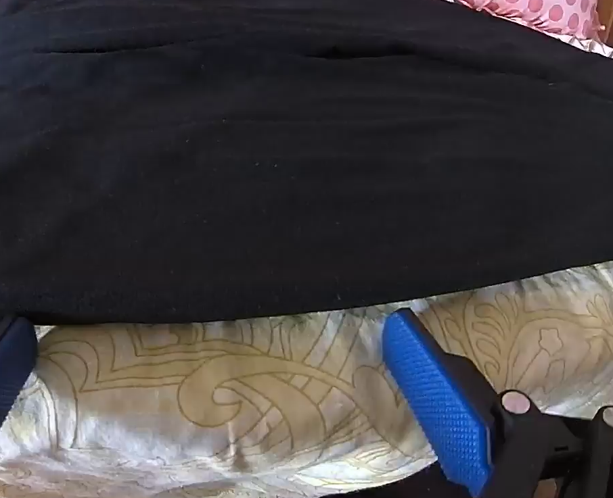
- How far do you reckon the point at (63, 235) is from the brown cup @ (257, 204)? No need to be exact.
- I don't see any brown cup in this image.
- Where in the image do you see the cream patterned cloth, and how far from the camera (in centimeters)?
- (213, 410), 10 centimetres
- Where along the depth axis is the point at (145, 159), counting from the camera? No need to be exact.
- 16 centimetres
